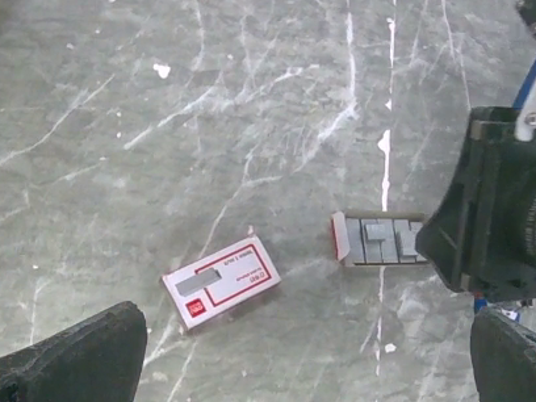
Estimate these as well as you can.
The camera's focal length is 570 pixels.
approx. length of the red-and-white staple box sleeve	7 cm
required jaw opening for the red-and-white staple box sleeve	4 cm
